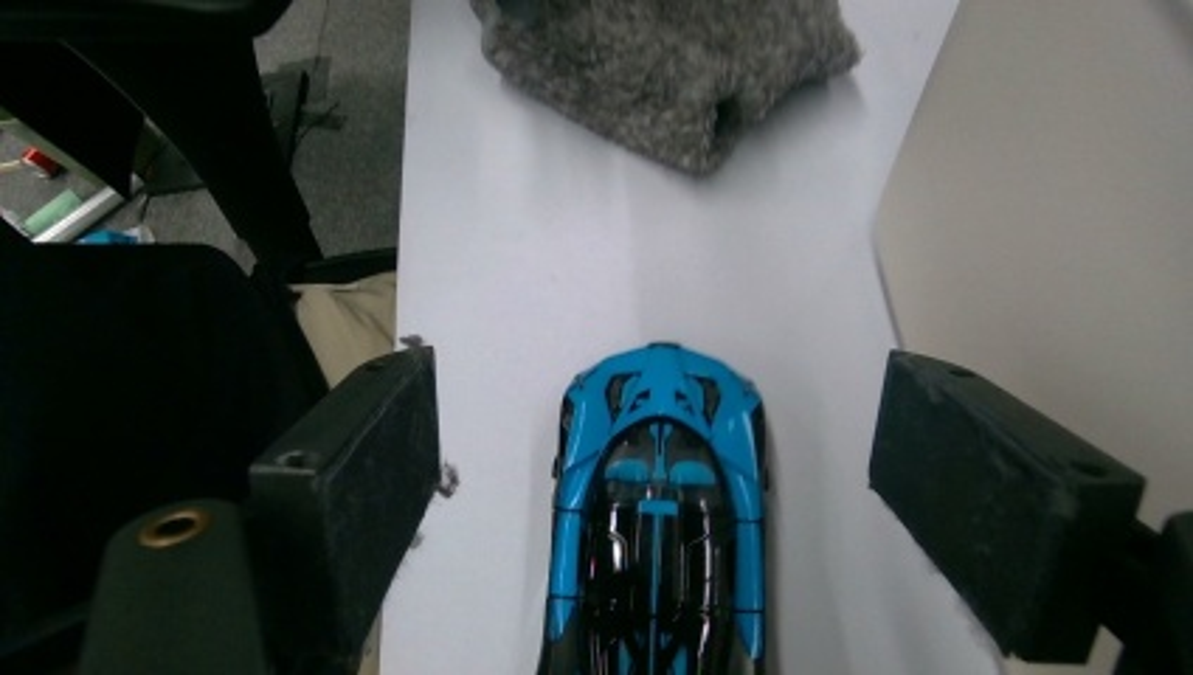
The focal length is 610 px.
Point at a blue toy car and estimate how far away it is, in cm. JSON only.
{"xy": [656, 606], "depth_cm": 16.5}
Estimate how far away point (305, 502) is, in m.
0.06
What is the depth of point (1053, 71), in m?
0.13
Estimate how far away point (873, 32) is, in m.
0.30
